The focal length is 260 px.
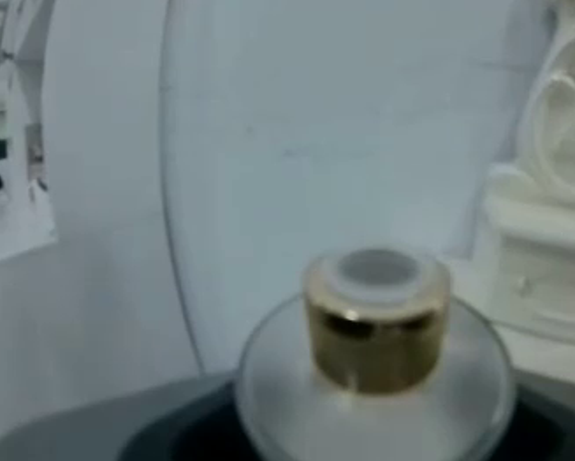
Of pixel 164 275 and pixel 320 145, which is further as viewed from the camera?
pixel 164 275

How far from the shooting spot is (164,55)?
1.757 feet

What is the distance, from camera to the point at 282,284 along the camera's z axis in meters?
0.49

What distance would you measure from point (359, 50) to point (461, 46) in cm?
13.5

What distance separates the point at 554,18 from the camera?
0.15 metres

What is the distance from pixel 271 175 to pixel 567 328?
0.43 m

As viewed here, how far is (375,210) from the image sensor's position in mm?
355

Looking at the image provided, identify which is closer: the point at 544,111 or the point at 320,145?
the point at 544,111

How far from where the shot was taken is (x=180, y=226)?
0.62 m

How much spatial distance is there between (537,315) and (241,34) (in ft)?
1.84

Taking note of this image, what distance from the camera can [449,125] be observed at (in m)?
0.27

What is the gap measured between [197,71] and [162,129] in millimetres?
158

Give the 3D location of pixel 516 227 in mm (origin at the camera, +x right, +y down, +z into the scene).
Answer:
(152, -2, 135)

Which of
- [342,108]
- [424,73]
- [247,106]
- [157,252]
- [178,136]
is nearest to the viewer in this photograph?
[424,73]

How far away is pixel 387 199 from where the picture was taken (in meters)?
0.34

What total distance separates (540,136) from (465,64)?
13.2cm

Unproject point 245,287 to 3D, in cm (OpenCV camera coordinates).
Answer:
(-8.7, 11.5, 54.7)

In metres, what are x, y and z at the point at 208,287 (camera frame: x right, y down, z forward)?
(-0.184, 0.129, 0.620)

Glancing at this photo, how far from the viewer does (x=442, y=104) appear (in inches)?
10.67

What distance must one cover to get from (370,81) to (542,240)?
29.2cm

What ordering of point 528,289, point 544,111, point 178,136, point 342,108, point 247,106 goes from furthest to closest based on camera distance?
point 178,136
point 247,106
point 342,108
point 544,111
point 528,289

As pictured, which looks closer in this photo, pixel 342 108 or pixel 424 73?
pixel 424 73

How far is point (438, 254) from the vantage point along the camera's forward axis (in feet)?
1.03
